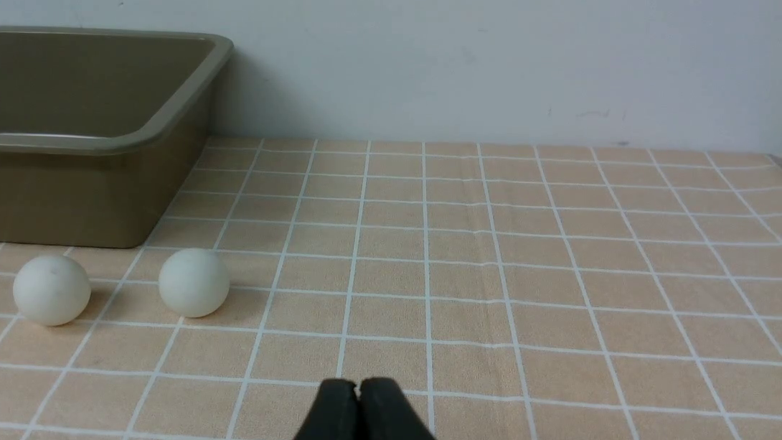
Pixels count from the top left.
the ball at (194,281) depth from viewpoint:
14 in.
